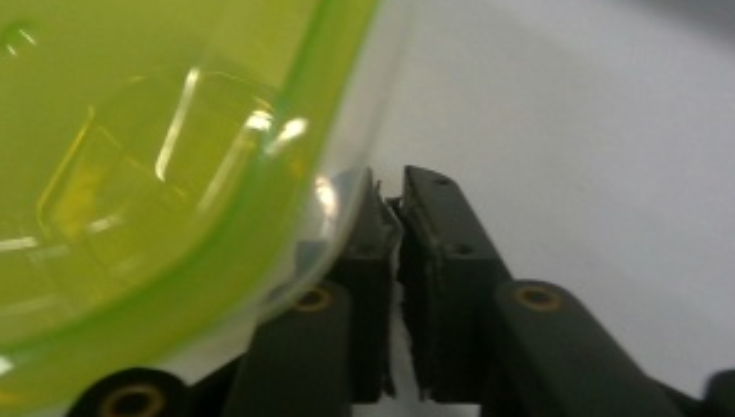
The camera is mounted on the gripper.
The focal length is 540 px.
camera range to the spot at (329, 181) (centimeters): 10.7
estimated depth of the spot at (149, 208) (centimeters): 11.3
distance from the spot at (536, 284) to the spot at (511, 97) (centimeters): 6.8
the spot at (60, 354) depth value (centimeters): 9.6
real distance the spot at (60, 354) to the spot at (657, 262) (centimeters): 11.8
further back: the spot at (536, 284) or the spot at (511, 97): spot at (511, 97)
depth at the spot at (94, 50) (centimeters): 14.5
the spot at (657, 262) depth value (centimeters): 11.3
